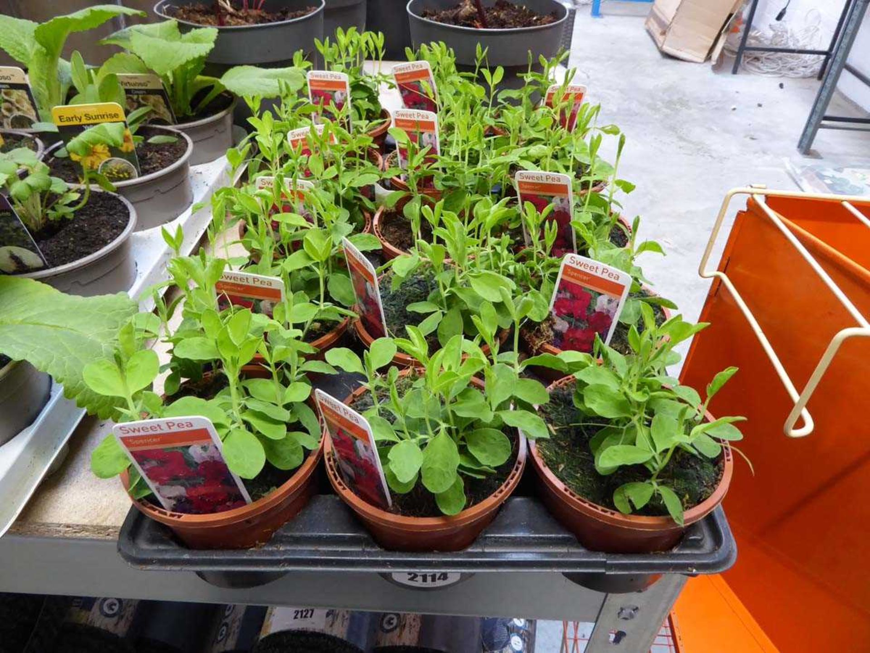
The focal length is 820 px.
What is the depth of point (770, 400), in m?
0.62
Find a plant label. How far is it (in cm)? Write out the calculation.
Position in the image: (182, 463)
Edge pixels: (123, 423), (243, 505)
Apparent span = √((243 - 123)² + (505 - 423)²) = 145 px
Actual span ≈ 7.6 cm
Depth = focal length · actual span / apparent span = 820 · 7.6 / 145 = 43.0 cm
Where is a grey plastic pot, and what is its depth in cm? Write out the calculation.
Position in the image: (158, 186)
Edge pixels: (132, 204), (190, 165)
Apparent span = √((190 - 132)² + (204 - 165)²) = 70 px
Actual span ≈ 6.0 cm
Depth = focal length · actual span / apparent span = 820 · 6.0 / 70 = 70.3 cm
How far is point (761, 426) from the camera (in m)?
0.63
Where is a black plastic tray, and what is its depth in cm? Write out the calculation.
Position in the image: (491, 551)
Edge pixels: (118, 543), (735, 547)
Apparent span = √((735 - 118)² + (547 - 543)²) = 617 px
Actual span ≈ 34.4 cm
Depth = focal length · actual span / apparent span = 820 · 34.4 / 617 = 45.7 cm
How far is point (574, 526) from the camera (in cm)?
46.0
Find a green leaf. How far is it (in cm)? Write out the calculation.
Position in the image: (261, 81)
Edge pixels: (221, 82), (304, 79)
Apparent span = √((304 - 221)² + (82 - 79)²) = 83 px
Actual span ≈ 7.8 cm
Depth = focal length · actual span / apparent span = 820 · 7.8 / 83 = 77.1 cm
